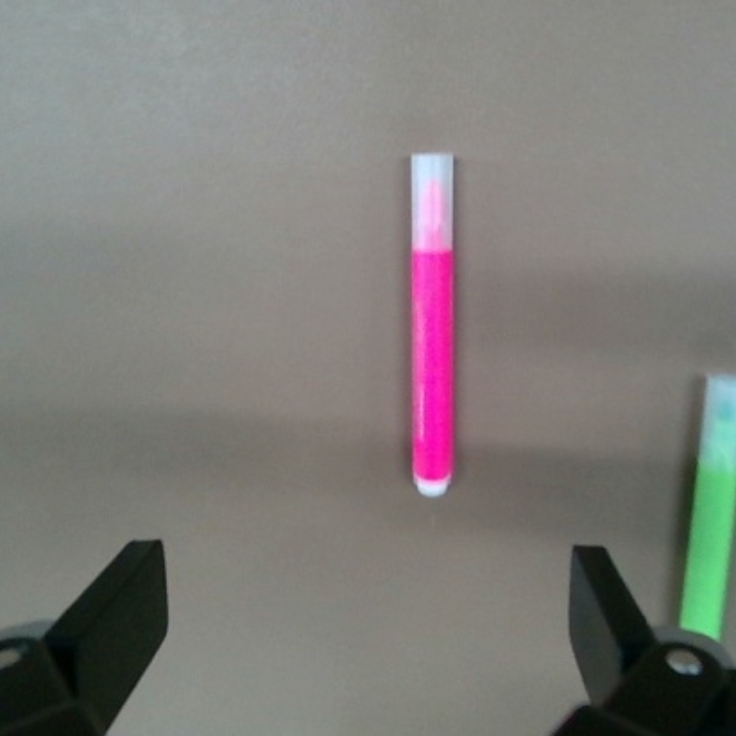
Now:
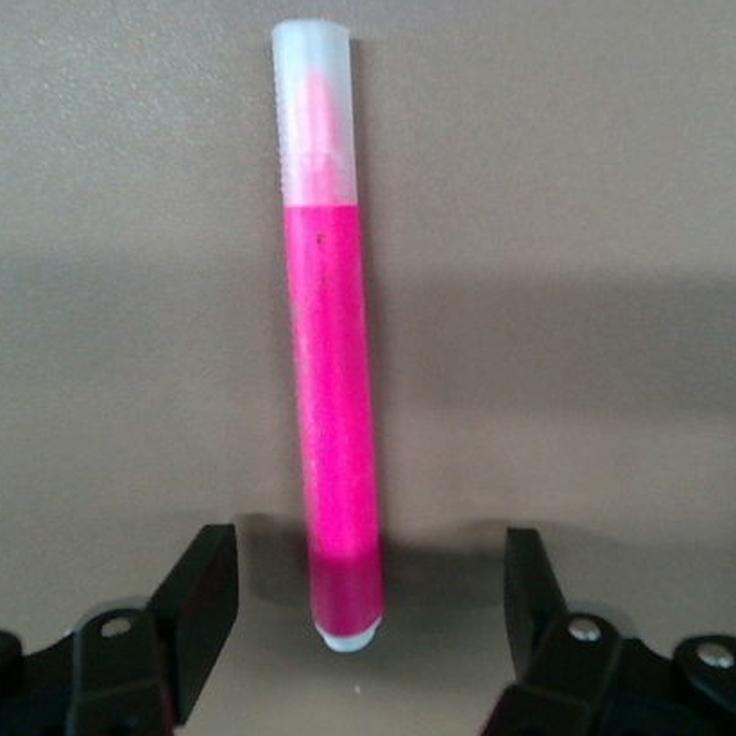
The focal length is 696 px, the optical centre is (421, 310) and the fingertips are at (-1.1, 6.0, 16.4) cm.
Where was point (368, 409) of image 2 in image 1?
[451, 362]
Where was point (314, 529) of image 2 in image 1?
[419, 424]
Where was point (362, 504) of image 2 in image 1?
[447, 412]
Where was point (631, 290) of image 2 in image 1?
[599, 296]
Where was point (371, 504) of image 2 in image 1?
[451, 412]
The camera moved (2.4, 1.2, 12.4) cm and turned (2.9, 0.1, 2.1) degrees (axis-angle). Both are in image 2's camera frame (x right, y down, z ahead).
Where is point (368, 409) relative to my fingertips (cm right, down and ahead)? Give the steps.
In image 1: (451, 362)
Lens distortion: small
Corrected for the turn = (451, 362) rotated by (-2.9, -0.1, -2.1) degrees = (452, 396)
Parallax in x = 452 − 368 = 84 px
Pixels from centre = 452 − 421 = 31 px
Depth = (focal length × move right − pixels from centre × move ahead) / parallax = (696 × 2.4 − 31 × 12.4) / 84 = (1670.4 − 384.4) / 84 = 1286 / 84 = 15.3 cm
Right of the camera = (x − centre x) × depth / focal length = (368 − 421) × 15.3 / 696 = -1.2 cm
Down from the camera = (y − centre y) × depth / focal length = (409 − 310) × 15.3 / 696 = 2.2 cm
Offset = (right, down, depth) − fingertips = (-1.2, 2.2, 15.3) − (-1.1, 6.0, 16.4) = (-0.1, -3.8, -1.1) cm
Between the fingers? no
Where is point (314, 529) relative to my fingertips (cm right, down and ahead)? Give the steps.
In image 1: (419, 424)
Lens distortion: small
Corrected for the turn = (419, 424) rotated by (-2.9, -0.1, -2.1) degrees = (423, 461)
Parallax in x = 423 − 314 = 109 px
Pixels from centre = 423 − 421 = 2 px
Depth = (focal length × move right − pixels from centre × move ahead) / parallax = (696 × 2.4 − 2 × 12.4) / 109 = (1670.4 − 24.8) / 109 = 1645.6 / 109 = 15.1 cm
Right of the camera = (x − centre x) × depth / focal length = (314 − 421) × 15.1 / 696 = -2.3 cm
Down from the camera = (y − centre y) × depth / focal length = (529 − 310) × 15.1 / 696 = 4.8 cm
Offset = (right, down, depth) − fingertips = (-2.3, 4.8, 15.1) − (-1.1, 6.0, 16.4) = (-1.2, -1.2, -1.3) cm
Between the fingers? maybe
